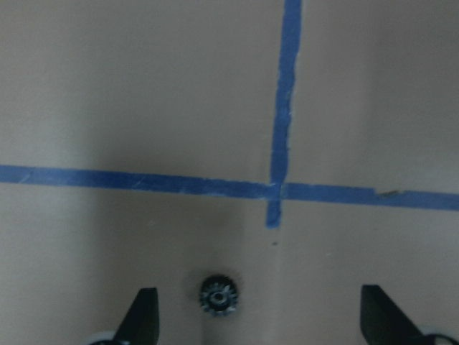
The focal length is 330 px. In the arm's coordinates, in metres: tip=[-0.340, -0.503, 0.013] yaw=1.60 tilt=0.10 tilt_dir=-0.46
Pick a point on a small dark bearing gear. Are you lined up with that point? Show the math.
Small dark bearing gear: pixel (219, 290)
Spot straight below the gripper: (255, 268)
Offset right in the image ~ -0.020 m
Offset up in the image ~ -0.014 m
Image right, in the arm's axes = (cos(yaw), sin(yaw)) = (cos(1.60), sin(1.60)) = (-0.029, 1.000)
Image up, in the arm's axes = (-sin(yaw), cos(yaw)) = (-1.000, -0.029)
Move = offset right * image right + offset up * image up = -0.020 * (-0.029, 1.000) + (-0.014) * (-1.000, -0.029) = (0.015, -0.020) m
Goal = tip + move = (-0.340, -0.503) + (0.015, -0.020) = (-0.325, -0.523) m
Distance to move = sqrt(0.015**2 + (-0.020)**2) = 0.025 m
Lined up (within 0.02 m)? 0.025 >= 0.02, so no
